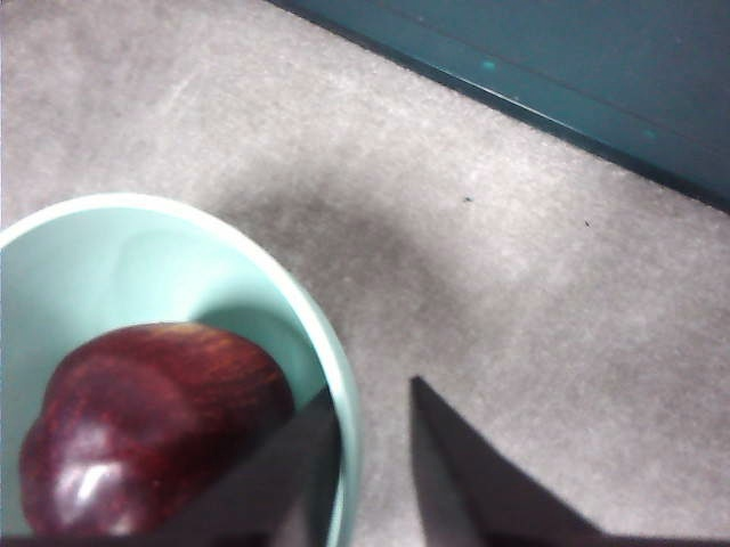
* **the plum at (x=149, y=438) distance to camera:** 11.0 centimetres
* **pixel (x=665, y=181) depth:** 14.2 centimetres
* **pixel (x=110, y=245) depth (from camera):** 13.8 centimetres
* **pixel (x=537, y=474) z distance from camera:** 14.4 centimetres
